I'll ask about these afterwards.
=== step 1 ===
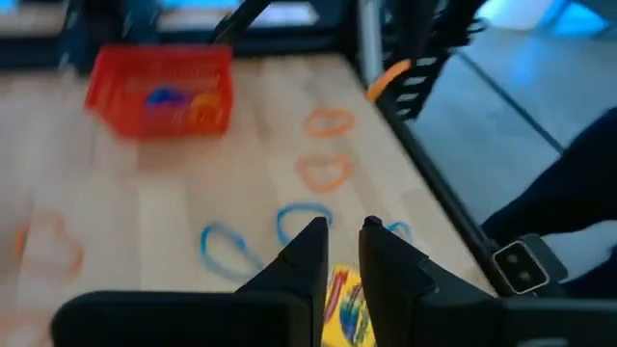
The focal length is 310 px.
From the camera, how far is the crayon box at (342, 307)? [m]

0.27 m

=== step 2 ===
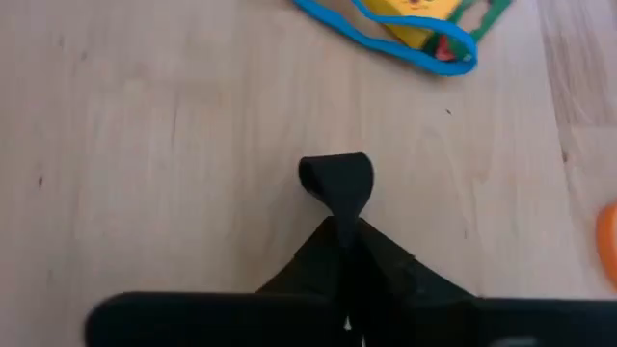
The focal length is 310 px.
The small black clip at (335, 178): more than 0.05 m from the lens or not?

yep

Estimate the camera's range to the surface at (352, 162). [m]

0.10 m

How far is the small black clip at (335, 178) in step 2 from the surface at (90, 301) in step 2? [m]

0.08 m

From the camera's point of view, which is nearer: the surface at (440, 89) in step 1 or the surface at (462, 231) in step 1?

the surface at (462, 231) in step 1

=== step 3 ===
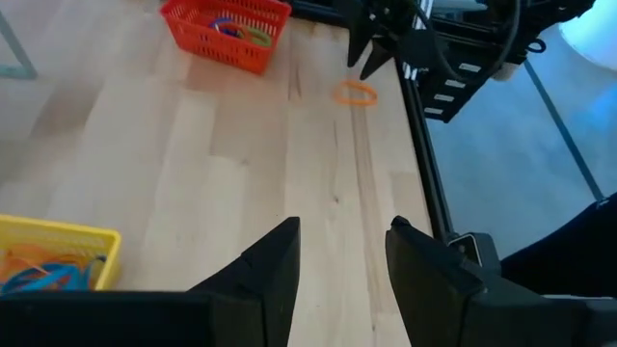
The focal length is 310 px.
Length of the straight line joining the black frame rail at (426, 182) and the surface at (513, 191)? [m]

1.40 m

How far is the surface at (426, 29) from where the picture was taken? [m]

0.35 m

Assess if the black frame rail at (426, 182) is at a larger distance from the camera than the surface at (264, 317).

yep

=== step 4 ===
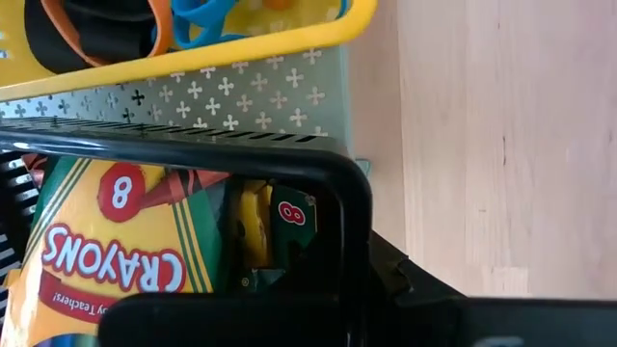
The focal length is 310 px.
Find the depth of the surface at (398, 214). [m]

0.27 m

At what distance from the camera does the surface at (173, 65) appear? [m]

0.10 m

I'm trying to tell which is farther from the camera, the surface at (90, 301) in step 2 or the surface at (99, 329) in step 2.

the surface at (90, 301) in step 2

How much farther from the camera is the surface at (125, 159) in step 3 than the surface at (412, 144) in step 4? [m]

0.10 m

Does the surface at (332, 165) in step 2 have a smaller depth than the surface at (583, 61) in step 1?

yep

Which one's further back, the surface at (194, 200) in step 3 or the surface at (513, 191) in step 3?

the surface at (513, 191) in step 3

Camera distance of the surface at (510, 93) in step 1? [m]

2.06 m

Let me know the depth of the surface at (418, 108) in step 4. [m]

0.24 m

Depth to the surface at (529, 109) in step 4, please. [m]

0.22 m

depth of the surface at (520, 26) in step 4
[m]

0.21 m

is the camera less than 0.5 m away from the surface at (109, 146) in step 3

yep

